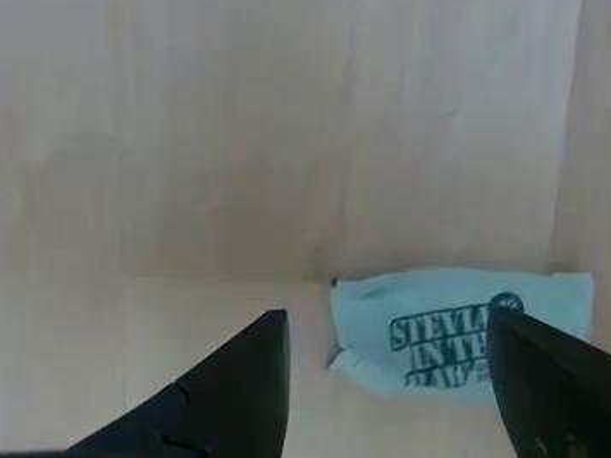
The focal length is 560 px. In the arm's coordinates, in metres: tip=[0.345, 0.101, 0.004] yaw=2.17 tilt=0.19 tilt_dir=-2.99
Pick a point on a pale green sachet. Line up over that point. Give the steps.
Pale green sachet: pixel (463, 340)
Going straight down, the gripper lands at: (380, 316)
Error right in the picture ≈ 0.018 m
Error up in the picture ≈ -0.006 m
Picture right, in the arm's axes = (cos(yaw), sin(yaw)) = (cos(2.17), sin(2.17)) = (-0.564, 0.826)
Picture up, in the arm's axes = (-sin(yaw), cos(yaw)) = (-0.826, -0.564)
Move = error right · picture right + error up · picture up = 0.018 · (-0.564, 0.826) + (-0.006) · (-0.826, -0.564) = (-0.005, 0.018) m
New position = tip + move = (0.345, 0.101) + (-0.005, 0.018) = (0.340, 0.119) m
Distance to move = √((-0.005)² + 0.018²) = 0.019 m
Lined up before the move (within 0.02 m)? 0.019 < 0.02, so yes
